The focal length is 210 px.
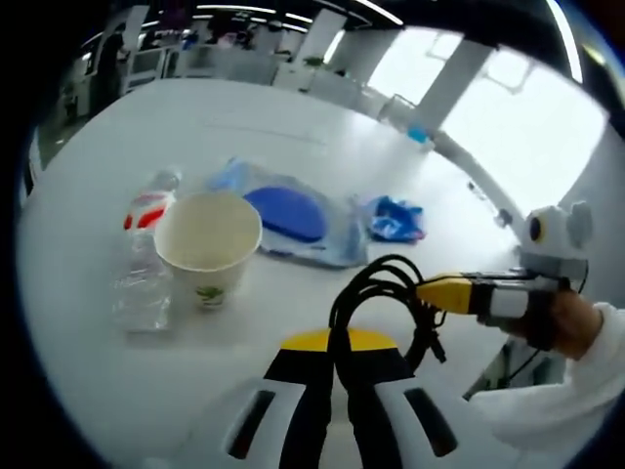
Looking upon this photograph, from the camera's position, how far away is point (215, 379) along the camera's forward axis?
11.7cm

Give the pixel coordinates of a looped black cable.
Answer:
(386, 303)

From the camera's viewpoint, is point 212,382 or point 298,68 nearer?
point 212,382

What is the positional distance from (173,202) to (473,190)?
1.451m

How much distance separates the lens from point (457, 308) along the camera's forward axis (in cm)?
13.5

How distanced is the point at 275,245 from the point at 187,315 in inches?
4.69

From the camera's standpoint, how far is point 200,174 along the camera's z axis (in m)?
0.243

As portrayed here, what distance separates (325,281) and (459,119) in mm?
2794

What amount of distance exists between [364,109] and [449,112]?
151.4 centimetres

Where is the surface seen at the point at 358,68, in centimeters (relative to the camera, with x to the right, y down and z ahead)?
(57.8, -383.6, 343.2)

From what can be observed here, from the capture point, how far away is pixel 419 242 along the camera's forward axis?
1.178 feet

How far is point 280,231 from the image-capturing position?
0.768 feet

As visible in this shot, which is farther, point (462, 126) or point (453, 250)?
point (462, 126)

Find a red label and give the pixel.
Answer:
(146, 215)

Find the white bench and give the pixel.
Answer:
[88, 322]

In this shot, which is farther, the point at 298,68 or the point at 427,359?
the point at 298,68

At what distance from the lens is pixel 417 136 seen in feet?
5.010

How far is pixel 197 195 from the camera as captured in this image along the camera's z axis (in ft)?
0.406

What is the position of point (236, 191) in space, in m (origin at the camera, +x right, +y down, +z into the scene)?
(-0.122, -0.062, 0.239)

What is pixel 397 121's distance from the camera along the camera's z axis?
1620mm
